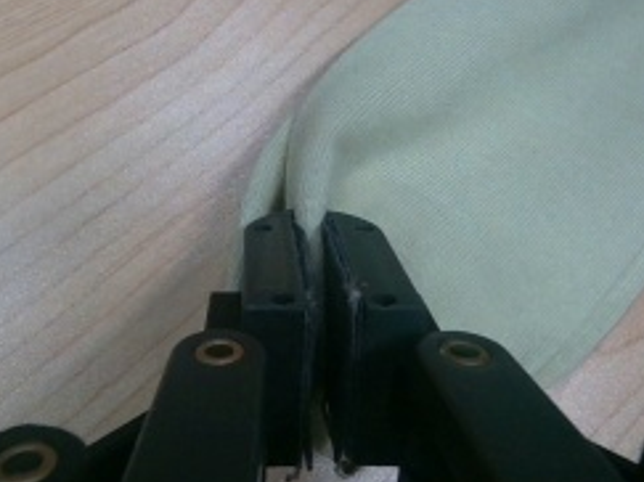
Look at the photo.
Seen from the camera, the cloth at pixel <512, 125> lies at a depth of 12.9 centimetres.
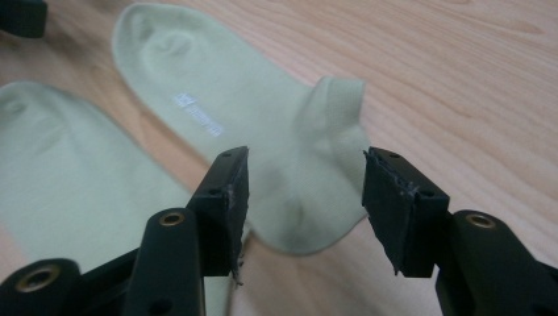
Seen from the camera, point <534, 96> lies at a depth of 16.9 centimetres.
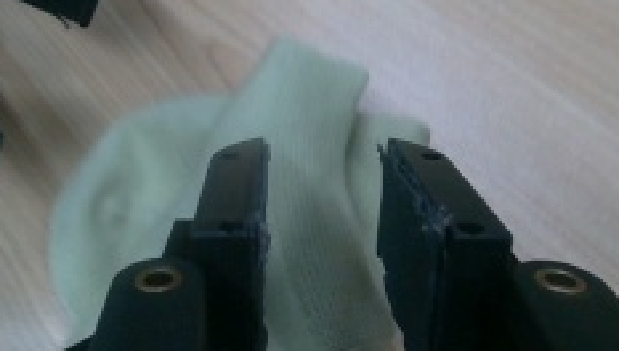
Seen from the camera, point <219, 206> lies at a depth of 7.6 centimetres.
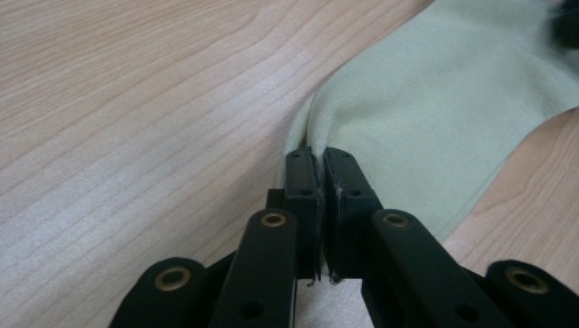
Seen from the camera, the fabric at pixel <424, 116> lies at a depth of 12.1 centimetres.
